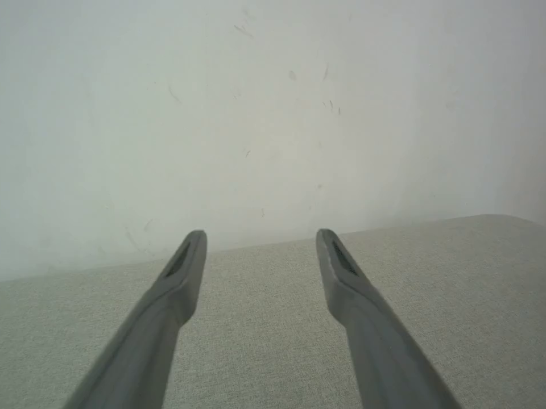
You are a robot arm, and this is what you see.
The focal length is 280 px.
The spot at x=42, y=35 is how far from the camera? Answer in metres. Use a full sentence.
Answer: The depth of the spot at x=42, y=35 is 0.371 metres.
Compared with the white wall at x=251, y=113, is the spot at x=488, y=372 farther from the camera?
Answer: No
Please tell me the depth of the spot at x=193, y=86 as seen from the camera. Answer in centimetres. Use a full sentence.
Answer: The spot at x=193, y=86 has a depth from the camera of 45.3 centimetres.
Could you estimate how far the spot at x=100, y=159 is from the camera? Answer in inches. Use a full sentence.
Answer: The z-distance from the camera to the spot at x=100, y=159 is 18.3 inches.
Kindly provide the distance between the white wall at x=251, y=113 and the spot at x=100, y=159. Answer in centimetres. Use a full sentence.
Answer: Measured point to point, the white wall at x=251, y=113 and the spot at x=100, y=159 are 27.1 centimetres apart.
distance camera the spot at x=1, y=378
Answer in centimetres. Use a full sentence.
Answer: The camera is separated from the spot at x=1, y=378 by 25.0 centimetres.
